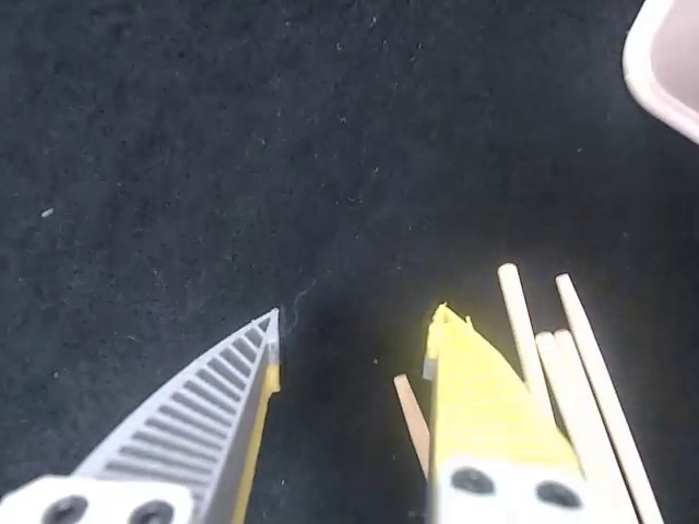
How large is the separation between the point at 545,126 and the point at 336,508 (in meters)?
0.132

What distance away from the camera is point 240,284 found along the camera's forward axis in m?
0.145

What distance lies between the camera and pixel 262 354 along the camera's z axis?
0.111 metres

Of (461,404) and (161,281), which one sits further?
(161,281)

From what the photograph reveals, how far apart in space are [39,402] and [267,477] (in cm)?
6.7

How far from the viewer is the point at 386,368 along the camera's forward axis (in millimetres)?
149

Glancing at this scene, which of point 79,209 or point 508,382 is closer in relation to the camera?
point 508,382

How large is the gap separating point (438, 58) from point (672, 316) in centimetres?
11.0

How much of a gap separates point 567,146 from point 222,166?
0.107m

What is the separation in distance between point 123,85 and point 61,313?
0.220 feet

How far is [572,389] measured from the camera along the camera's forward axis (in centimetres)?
15.3

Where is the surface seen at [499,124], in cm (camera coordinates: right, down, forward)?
(5.1, -4.0, 15.5)

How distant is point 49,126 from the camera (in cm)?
14.1

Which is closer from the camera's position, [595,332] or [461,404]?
[461,404]

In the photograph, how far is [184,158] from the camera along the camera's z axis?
0.144m

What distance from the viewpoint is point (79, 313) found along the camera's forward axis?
140 mm

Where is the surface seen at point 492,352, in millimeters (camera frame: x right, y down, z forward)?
(35, 22, 111)

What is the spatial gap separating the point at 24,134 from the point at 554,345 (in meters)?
0.167

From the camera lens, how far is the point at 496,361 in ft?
0.354

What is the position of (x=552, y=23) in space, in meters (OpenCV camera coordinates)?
(0.068, -0.073, 0.157)

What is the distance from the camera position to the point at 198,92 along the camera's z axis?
14.5 centimetres
